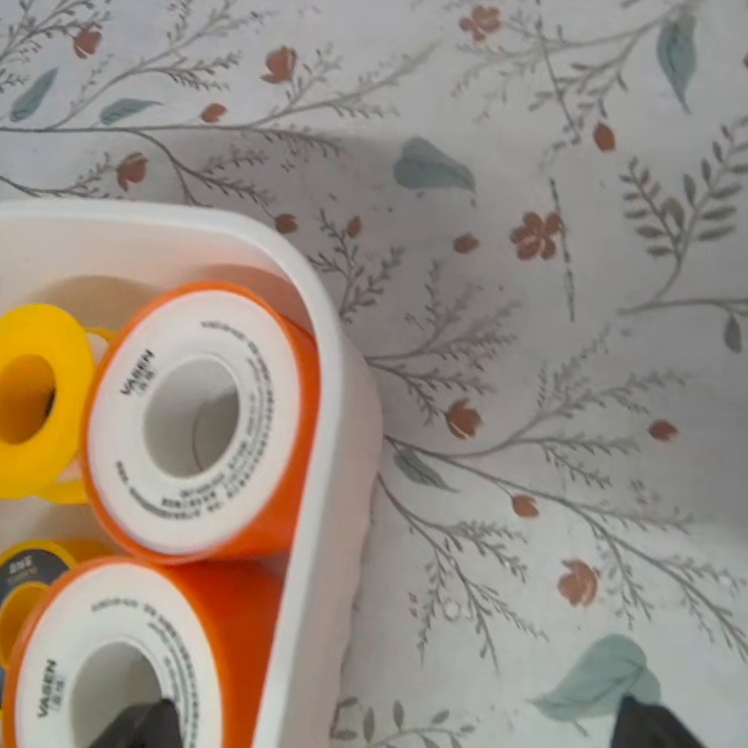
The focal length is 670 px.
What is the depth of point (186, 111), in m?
0.282
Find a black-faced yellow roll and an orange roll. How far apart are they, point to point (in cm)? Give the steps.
Black-faced yellow roll: at (31, 567), depth ≈ 22.8 cm
Orange roll: at (204, 396), depth ≈ 19.5 cm
Offset in the image plane ≈ 8.8 cm
Depth offset = 22.8 − 19.5 = 3.3 cm
Straight-line distance = √(offset in the image plane² + depth offset²) = √(8.8² + 3.3²) = 9.4 cm
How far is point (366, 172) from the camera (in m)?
0.246
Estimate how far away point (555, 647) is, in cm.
19.0
